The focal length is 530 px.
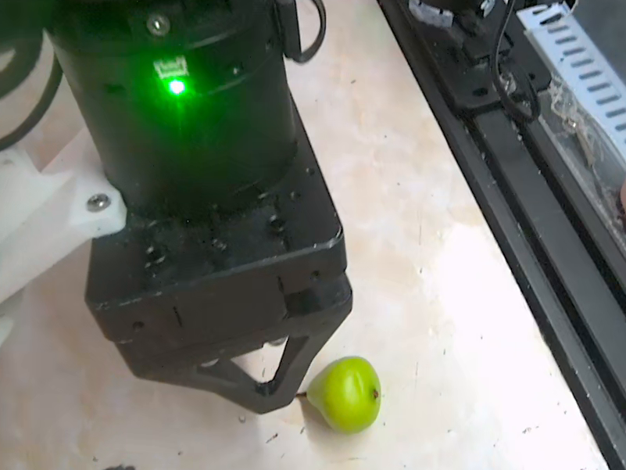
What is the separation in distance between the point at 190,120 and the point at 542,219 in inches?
9.15

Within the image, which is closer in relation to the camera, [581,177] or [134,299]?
[134,299]

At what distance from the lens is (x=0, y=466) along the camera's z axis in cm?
27.0

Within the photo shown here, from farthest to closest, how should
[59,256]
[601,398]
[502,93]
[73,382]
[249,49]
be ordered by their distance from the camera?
[502,93] > [73,382] > [601,398] > [59,256] > [249,49]

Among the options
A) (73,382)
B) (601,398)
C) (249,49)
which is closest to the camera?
(249,49)

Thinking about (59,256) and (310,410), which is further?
(310,410)

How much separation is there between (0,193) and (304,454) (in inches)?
6.48

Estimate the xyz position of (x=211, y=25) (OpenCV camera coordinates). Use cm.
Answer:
(-2.3, -4.5, 12.2)

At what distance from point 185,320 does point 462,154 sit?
0.226m

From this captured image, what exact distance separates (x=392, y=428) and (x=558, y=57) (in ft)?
0.839

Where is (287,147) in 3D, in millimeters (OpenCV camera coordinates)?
(-6, -25, 157)

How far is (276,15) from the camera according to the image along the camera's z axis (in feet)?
0.455

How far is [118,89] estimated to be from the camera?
12.9 cm

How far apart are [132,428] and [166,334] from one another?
14.5 centimetres

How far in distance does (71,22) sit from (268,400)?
0.144m

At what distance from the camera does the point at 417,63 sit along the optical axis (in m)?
0.353

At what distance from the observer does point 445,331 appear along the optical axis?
0.891 ft

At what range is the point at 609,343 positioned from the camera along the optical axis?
25.8 centimetres

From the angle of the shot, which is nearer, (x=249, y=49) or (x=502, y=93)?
(x=249, y=49)

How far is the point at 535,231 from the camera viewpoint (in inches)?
11.29

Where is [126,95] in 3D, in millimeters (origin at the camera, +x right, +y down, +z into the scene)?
(-43, -31, 129)

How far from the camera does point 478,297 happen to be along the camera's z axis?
27.7cm

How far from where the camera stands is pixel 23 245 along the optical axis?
0.162 metres
